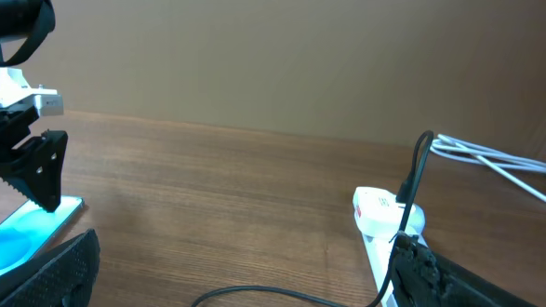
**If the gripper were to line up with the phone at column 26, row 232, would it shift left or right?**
For the phone at column 26, row 232, it's left.

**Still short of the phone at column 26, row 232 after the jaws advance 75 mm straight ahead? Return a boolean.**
True

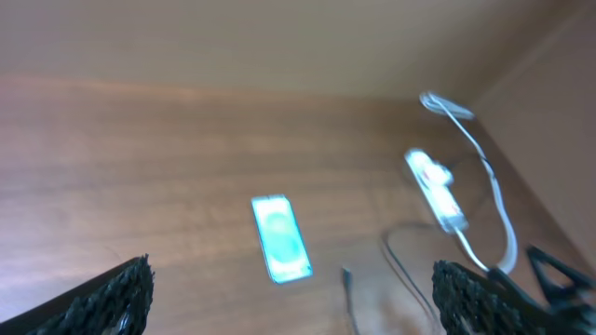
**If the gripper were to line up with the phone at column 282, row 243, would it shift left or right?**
For the phone at column 282, row 243, it's left.

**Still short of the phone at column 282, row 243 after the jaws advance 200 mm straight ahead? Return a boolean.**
True

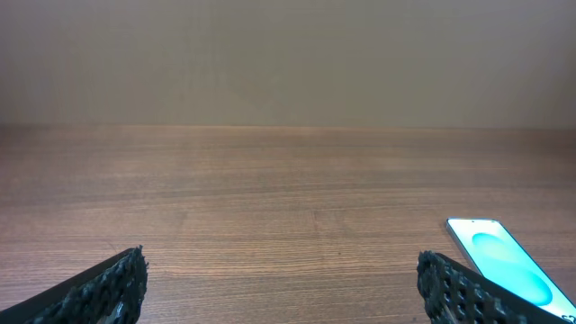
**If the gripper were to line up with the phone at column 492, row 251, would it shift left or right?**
For the phone at column 492, row 251, it's right.

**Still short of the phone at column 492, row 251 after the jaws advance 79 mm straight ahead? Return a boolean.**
True

